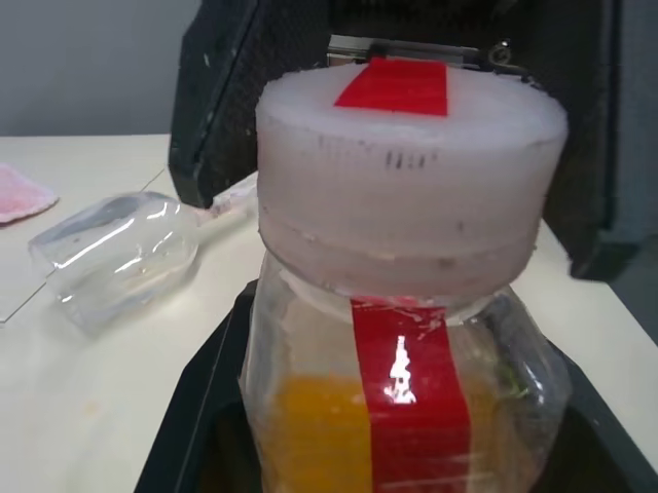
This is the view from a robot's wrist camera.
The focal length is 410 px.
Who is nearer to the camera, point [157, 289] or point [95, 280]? Point [95, 280].
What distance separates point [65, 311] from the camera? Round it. About 0.27 meters.
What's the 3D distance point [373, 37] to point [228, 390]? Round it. About 0.08 meters.
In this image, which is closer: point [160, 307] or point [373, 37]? Point [373, 37].
